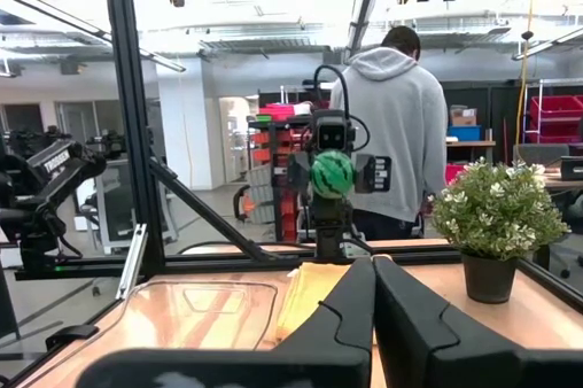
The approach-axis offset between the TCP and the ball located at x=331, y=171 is 36 cm.
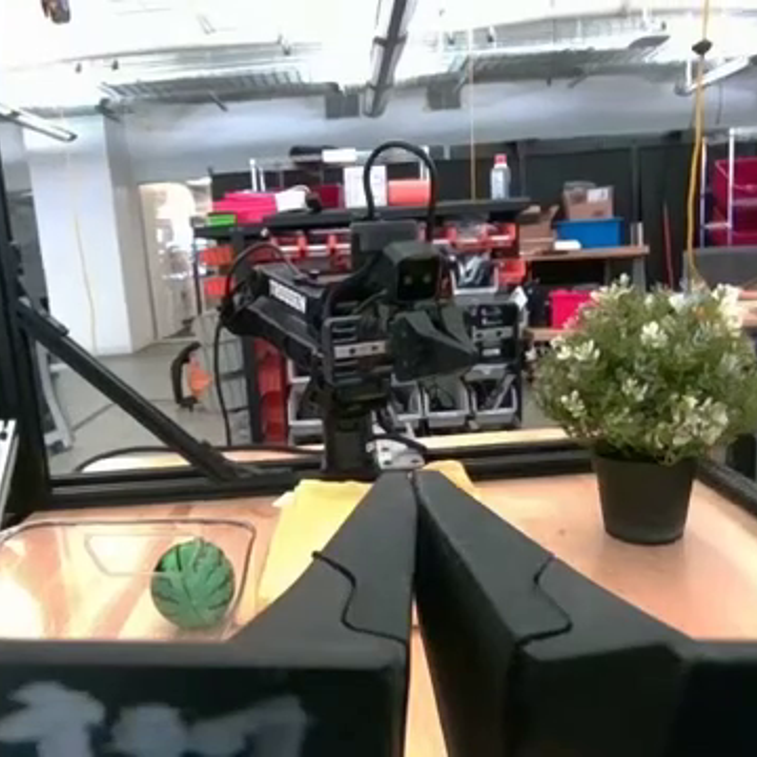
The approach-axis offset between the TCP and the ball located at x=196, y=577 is 30 cm.
